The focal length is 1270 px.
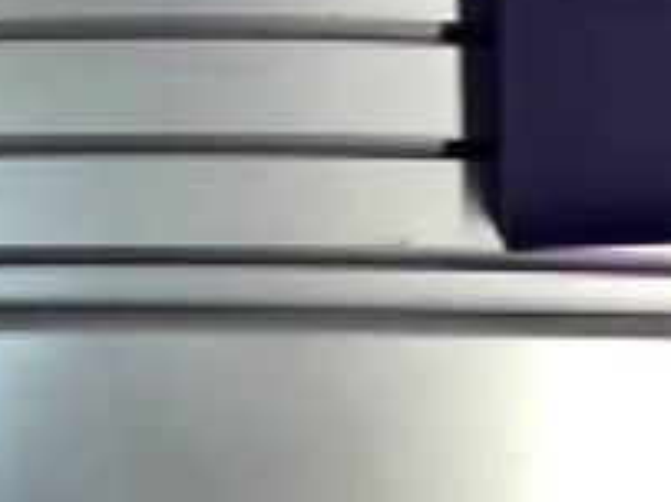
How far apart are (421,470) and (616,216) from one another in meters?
0.147

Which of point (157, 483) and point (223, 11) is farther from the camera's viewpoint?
point (157, 483)

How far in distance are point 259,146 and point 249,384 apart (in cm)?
10.5

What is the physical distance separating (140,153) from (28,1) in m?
0.081

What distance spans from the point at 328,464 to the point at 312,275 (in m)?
0.088

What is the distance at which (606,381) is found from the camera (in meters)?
0.567

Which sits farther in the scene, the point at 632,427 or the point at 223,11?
the point at 632,427

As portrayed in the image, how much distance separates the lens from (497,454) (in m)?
0.576

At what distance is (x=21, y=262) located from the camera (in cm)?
54.7

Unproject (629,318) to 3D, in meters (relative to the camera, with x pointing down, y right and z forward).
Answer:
(0.030, 0.134, 0.568)

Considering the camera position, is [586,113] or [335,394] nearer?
[586,113]

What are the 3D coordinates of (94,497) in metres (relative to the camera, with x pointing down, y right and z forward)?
(0.112, -0.112, 0.571)

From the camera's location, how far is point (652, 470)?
22.97 inches

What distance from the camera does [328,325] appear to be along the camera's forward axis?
55.3 centimetres

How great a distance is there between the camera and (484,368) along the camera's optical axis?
1.845ft

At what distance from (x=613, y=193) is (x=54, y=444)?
272 mm

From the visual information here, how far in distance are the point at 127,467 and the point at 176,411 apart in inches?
1.45

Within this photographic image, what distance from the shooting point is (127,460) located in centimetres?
56.6

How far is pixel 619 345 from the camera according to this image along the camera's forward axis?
56.2 cm

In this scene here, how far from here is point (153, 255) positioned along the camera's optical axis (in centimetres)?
54.9

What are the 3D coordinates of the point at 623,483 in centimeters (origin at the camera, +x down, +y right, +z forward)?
(10.9, 13.6, 58.4)
